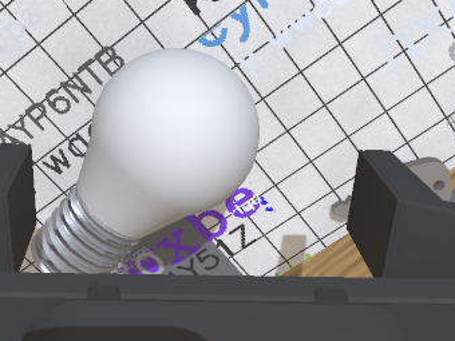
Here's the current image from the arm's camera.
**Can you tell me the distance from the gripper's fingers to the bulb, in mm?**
12 millimeters.

